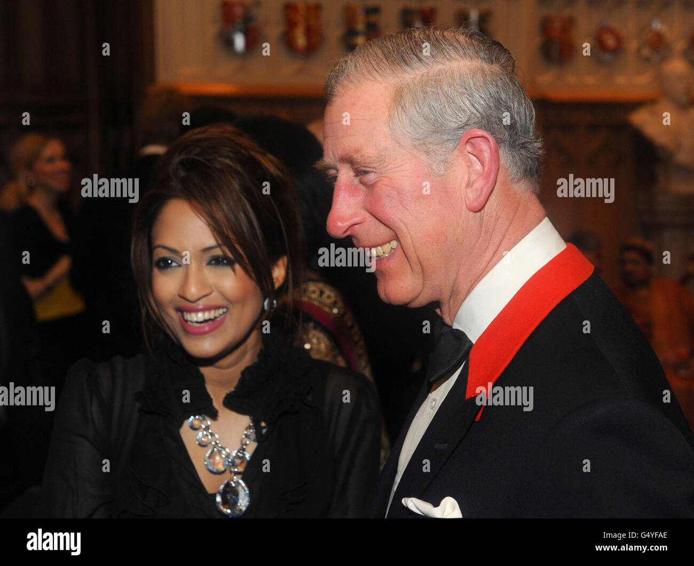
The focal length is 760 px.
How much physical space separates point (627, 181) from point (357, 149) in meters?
6.43

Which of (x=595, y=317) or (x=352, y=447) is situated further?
(x=352, y=447)

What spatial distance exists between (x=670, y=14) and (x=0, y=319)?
21.6 ft

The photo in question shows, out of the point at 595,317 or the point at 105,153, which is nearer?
the point at 595,317

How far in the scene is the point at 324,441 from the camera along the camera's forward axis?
202 centimetres

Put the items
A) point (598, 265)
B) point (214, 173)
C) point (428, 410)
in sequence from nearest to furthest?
1. point (428, 410)
2. point (214, 173)
3. point (598, 265)

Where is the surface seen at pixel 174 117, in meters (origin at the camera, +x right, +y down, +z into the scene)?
(-0.71, -0.69, 3.15)

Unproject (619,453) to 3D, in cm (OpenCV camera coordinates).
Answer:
(37, 23, 104)

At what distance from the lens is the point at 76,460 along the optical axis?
6.21 ft

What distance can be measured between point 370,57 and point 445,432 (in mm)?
696

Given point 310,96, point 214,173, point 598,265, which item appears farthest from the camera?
point 310,96

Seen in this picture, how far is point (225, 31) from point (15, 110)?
2001 mm

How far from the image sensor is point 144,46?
21.6 feet

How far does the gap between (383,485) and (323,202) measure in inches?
39.8

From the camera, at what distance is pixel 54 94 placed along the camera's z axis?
684 centimetres

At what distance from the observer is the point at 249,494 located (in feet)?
6.33

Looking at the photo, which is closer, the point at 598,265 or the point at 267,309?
the point at 267,309

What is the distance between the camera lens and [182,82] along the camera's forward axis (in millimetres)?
6660

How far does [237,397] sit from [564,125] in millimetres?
6002

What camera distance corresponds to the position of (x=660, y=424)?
106 centimetres

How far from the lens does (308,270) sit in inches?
92.7

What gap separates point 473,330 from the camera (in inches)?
55.2

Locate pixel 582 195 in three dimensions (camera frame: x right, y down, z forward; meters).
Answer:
(2.05, -0.76, 6.62)
